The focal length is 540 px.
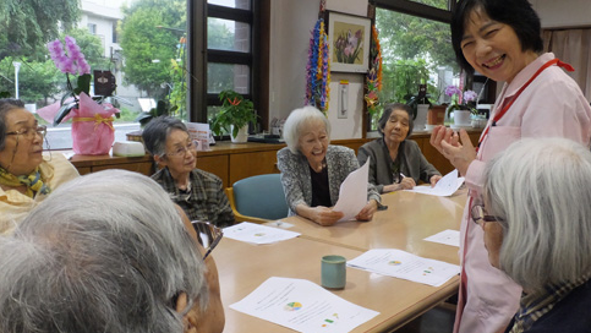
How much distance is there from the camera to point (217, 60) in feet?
14.4

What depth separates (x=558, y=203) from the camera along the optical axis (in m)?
1.06

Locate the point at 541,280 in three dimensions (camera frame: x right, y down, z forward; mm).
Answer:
(502, 233, 1103)

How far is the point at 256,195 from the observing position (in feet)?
10.0

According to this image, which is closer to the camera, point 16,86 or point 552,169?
point 552,169

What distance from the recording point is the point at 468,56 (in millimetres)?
1760

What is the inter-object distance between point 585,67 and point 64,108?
641 centimetres

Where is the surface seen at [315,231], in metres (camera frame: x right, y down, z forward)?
(0.09, 0.29, 2.38)

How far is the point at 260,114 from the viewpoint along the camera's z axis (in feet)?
15.5

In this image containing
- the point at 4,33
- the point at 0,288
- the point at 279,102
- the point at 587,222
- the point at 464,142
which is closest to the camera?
the point at 0,288

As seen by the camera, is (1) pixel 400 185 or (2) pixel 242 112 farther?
(2) pixel 242 112

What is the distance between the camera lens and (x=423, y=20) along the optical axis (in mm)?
6189

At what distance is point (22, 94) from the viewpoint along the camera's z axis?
10.8 ft

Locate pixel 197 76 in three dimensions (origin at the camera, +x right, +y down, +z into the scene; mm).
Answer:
(-761, -699, 4193)

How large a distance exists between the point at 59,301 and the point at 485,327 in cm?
132

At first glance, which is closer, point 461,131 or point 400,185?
point 461,131

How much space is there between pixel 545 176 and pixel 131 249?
0.82 metres

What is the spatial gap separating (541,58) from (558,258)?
77 centimetres

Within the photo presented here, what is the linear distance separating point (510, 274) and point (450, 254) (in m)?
0.95

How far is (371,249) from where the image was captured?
83.5 inches

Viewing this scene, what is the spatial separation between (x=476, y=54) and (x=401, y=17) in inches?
173

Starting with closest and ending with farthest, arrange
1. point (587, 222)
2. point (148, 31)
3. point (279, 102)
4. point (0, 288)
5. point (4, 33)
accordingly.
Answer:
point (0, 288) → point (587, 222) → point (4, 33) → point (148, 31) → point (279, 102)

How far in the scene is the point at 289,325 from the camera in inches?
55.0
